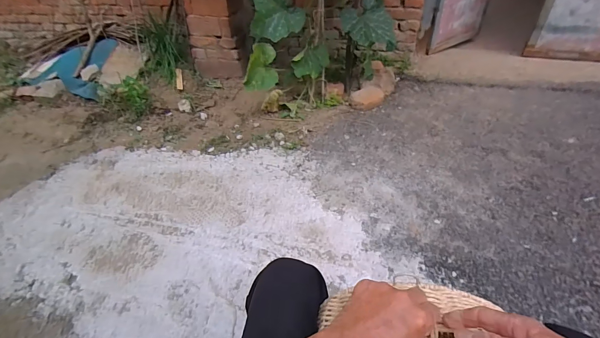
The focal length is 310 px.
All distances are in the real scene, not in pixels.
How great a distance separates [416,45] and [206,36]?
4.801ft

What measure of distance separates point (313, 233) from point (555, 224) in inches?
35.03

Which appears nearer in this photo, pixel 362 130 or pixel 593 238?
pixel 593 238

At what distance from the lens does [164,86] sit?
2.19 meters

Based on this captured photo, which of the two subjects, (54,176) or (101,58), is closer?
(54,176)

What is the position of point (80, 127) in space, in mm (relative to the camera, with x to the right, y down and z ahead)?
(-1275, -239, 1808)

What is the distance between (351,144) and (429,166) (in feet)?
1.22

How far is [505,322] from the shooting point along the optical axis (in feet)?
0.96

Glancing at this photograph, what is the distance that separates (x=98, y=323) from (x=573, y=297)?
1.41 m

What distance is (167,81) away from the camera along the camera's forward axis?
2210mm

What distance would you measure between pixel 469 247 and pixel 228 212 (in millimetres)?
882

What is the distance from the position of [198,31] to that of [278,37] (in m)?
0.80

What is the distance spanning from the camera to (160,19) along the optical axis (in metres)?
2.22

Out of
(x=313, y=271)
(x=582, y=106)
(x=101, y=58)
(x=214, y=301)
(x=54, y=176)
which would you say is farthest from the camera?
(x=101, y=58)

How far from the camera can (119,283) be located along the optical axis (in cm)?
100.6

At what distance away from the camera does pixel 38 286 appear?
3.313ft

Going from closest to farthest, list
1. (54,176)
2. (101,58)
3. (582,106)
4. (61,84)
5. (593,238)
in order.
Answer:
(593,238)
(54,176)
(582,106)
(61,84)
(101,58)

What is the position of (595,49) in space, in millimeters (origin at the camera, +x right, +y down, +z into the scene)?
(1975, -796, 2087)

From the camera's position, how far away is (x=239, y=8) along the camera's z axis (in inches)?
83.28

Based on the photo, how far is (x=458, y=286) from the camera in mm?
977

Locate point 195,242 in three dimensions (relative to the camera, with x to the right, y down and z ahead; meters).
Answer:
(-0.375, 0.265, 1.121)

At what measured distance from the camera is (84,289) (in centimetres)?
100.3
